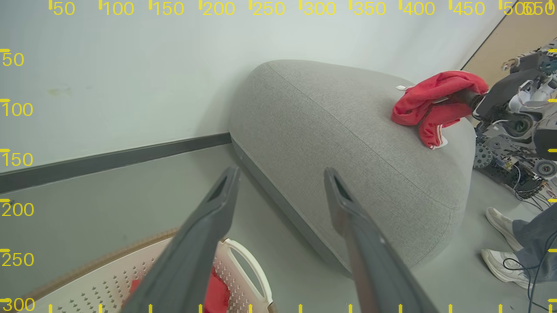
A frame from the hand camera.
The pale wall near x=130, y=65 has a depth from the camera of 379 millimeters.
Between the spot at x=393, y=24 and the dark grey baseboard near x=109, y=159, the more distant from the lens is the spot at x=393, y=24.
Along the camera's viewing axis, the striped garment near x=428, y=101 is 400 millimeters out.
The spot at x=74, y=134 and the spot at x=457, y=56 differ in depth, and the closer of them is the spot at x=74, y=134.
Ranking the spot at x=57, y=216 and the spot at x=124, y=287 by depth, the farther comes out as the spot at x=57, y=216.
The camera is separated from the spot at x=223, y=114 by 620 millimeters.
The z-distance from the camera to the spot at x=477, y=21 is 1156 millimeters.
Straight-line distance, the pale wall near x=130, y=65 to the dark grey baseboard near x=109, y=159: 233 millimeters.
